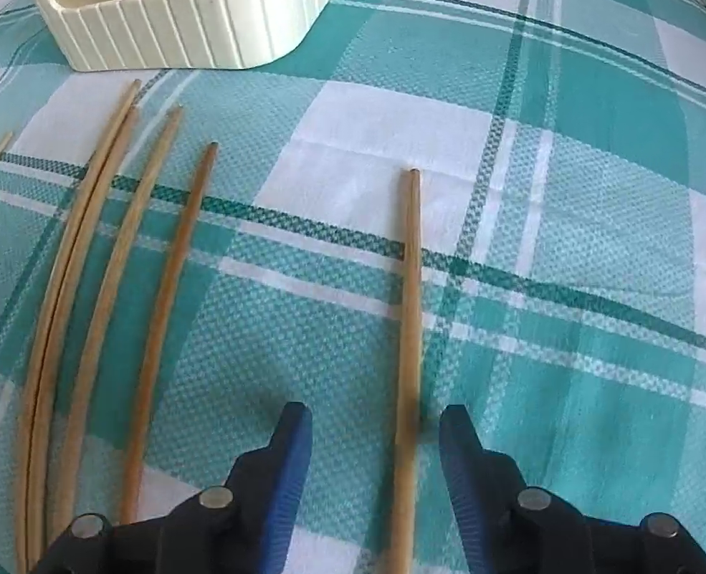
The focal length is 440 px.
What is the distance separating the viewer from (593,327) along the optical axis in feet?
0.44

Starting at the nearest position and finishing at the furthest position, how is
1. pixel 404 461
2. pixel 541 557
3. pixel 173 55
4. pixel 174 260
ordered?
pixel 541 557 → pixel 404 461 → pixel 174 260 → pixel 173 55

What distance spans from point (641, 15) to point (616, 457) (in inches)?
11.61

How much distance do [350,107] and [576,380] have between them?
5.52 inches

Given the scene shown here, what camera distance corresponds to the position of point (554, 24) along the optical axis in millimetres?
205

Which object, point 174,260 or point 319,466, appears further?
point 174,260

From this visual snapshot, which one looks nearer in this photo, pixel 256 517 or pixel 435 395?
pixel 256 517

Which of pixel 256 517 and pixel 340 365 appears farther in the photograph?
pixel 340 365

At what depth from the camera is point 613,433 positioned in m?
0.12

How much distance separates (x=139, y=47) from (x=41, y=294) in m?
0.13

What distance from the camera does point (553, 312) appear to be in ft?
0.45

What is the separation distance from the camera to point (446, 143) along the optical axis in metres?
0.17

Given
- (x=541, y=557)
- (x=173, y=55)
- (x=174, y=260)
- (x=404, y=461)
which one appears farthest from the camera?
(x=173, y=55)

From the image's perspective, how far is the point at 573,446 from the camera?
12.0 centimetres

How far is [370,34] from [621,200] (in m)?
0.14

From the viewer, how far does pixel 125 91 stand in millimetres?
195

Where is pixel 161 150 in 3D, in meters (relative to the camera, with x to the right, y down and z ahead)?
(-0.083, -0.059, 0.171)

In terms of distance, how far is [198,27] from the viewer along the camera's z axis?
0.17 meters

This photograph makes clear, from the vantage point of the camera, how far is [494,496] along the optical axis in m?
0.08

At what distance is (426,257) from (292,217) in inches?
1.97

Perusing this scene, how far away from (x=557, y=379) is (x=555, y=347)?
0.01 meters

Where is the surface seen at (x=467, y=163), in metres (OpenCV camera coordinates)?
(0.045, -0.049, 0.165)

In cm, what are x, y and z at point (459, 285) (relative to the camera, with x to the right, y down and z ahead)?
(3.5, -0.1, 14.4)
